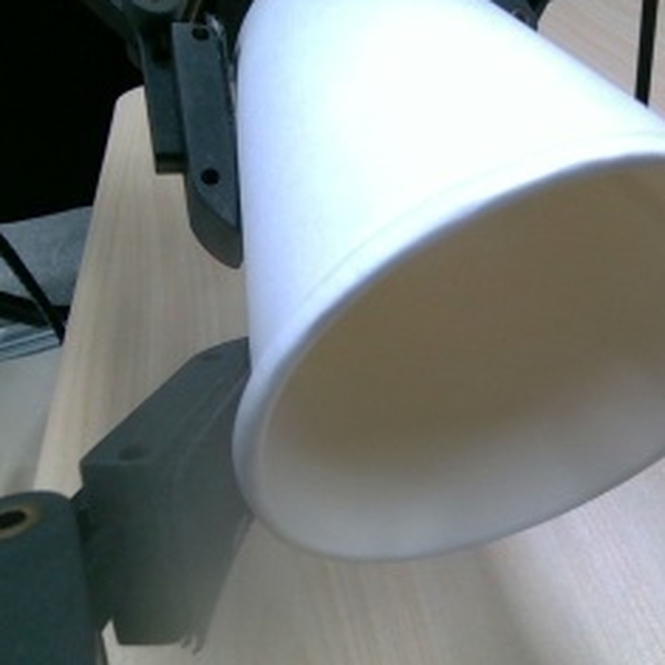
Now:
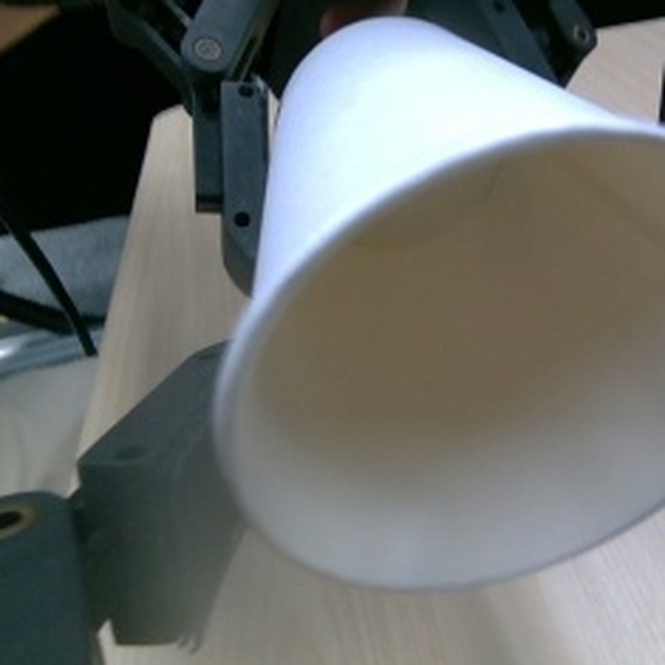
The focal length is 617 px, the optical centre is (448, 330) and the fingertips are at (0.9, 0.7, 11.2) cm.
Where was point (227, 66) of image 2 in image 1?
[176, 6]
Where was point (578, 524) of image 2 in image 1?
[567, 494]
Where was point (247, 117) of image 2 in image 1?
[205, 63]
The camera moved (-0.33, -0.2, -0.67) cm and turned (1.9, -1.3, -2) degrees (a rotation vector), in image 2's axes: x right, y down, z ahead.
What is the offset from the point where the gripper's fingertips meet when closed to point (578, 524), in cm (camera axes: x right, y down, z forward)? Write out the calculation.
In image 1: (567, 494)
Lens distortion: small
With the camera's turn undone = (567, 494) rotated by (-1.9, 1.3, 2) degrees = (577, 521)
Parallax in y = 521 - 524 = -3 px, too small to triangulate
Depth ≈ 8.4 cm
Right of the camera = (x - centre x) · depth / focal length = (578 - 448) · 8.4 / 617 = 1.8 cm
Down from the camera = (y - centre y) · depth / focal length = (524 - 330) · 8.4 / 617 = 2.6 cm
Offset = (right, down, depth) - fingertips = (1.8, 2.6, 8.4) - (0.9, 0.7, 11.2) = (0.9, 1.9, -2.8) cm
Is that point where the fingertips would close? maybe
